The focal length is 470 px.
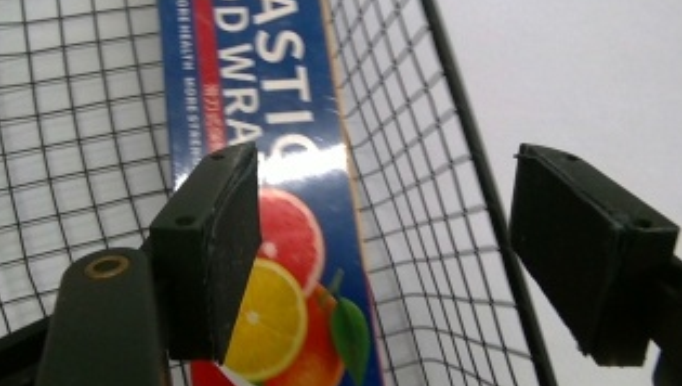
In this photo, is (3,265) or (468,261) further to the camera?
(468,261)

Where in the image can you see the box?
[252, 74]

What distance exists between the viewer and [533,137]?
0.753 feet

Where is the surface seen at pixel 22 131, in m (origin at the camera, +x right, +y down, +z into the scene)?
(-0.130, -0.025, 0.189)

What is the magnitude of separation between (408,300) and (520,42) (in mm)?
143

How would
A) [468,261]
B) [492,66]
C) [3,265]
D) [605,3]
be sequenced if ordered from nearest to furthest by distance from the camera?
[3,265]
[468,261]
[492,66]
[605,3]

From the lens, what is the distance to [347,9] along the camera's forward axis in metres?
0.224

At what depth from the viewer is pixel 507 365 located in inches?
8.15

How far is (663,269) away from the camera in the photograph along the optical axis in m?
0.069

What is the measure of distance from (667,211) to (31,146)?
0.973 ft

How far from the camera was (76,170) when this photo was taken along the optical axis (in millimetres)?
190

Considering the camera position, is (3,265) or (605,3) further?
(605,3)

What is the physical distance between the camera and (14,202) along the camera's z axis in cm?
18.4

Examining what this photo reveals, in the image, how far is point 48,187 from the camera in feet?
0.613

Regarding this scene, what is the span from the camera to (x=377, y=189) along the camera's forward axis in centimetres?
21.1

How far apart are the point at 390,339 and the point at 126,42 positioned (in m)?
0.171

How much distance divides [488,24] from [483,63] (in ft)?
0.074

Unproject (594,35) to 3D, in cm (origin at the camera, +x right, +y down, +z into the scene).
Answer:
(13.6, -8.4, 24.8)
